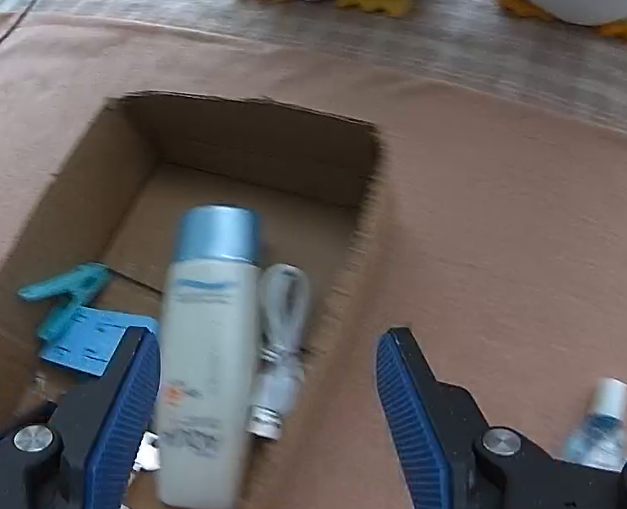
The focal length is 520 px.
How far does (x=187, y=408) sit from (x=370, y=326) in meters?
0.093

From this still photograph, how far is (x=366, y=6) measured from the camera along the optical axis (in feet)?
1.139

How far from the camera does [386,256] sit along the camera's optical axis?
26.1cm

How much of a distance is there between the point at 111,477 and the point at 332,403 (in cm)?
16.6

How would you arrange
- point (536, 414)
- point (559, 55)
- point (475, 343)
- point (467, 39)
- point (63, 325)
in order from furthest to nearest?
point (467, 39) → point (559, 55) → point (63, 325) → point (475, 343) → point (536, 414)

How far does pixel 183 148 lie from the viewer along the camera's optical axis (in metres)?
0.295

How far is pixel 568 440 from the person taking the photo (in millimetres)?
201

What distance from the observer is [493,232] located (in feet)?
0.834

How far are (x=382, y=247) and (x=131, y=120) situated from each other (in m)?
0.162

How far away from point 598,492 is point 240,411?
0.551ft

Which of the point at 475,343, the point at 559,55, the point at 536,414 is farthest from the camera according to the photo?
the point at 559,55

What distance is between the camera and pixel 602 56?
288mm

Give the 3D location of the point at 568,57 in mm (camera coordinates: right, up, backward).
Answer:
(169, 123, -293)

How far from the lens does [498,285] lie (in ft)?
0.792

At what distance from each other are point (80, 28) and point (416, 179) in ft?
1.201

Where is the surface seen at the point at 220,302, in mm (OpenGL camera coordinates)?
(-41, -22, -230)

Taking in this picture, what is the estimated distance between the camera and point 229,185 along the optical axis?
0.298 m

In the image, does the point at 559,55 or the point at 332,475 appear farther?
the point at 559,55

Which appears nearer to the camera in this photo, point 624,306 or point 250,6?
point 624,306

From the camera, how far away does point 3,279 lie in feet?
0.780

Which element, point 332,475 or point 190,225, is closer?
point 332,475

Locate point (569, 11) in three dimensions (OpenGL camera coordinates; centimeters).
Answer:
(17.4, 15.5, -28.8)

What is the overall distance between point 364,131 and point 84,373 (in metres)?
0.181
